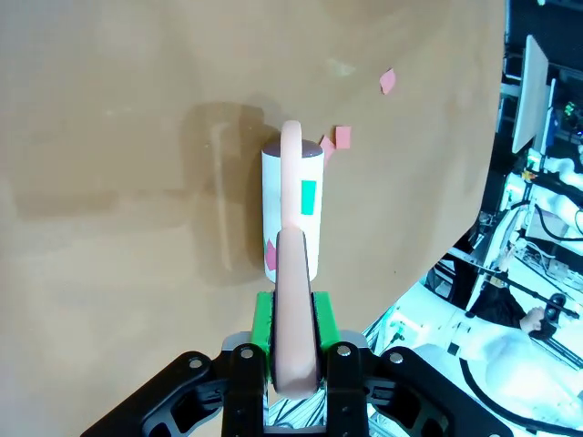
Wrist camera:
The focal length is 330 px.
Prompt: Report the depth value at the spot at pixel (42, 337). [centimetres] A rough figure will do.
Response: Somewhere near 15 cm.

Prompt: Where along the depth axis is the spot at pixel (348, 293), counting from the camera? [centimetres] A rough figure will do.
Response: The spot at pixel (348, 293) sits about 39 cm away.

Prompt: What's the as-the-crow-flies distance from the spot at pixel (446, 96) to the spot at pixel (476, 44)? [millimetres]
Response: The distance is about 157 mm.

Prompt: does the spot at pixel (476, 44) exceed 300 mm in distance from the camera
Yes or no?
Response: yes

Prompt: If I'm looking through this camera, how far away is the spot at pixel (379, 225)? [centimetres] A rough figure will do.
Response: Somewhere near 39 cm.

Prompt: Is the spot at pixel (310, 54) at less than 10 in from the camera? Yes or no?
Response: yes

